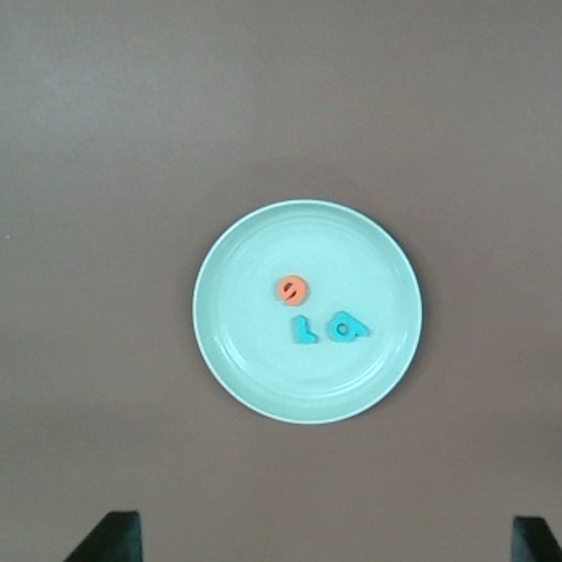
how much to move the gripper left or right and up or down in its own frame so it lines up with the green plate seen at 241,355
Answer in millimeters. left: 105 mm and down: 37 mm
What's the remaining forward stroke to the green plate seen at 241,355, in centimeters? approximately 40.5 cm
